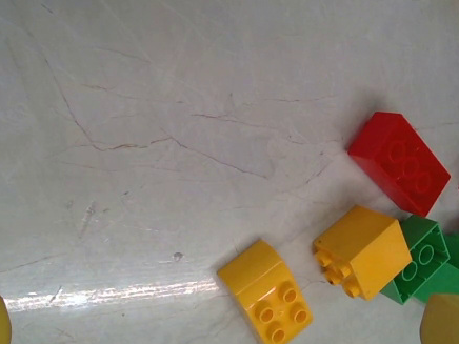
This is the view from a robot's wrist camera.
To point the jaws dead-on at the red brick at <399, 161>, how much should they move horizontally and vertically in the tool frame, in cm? 10.7cm right, then 3.1cm down
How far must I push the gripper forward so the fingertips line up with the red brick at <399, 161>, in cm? roughly 14.4cm
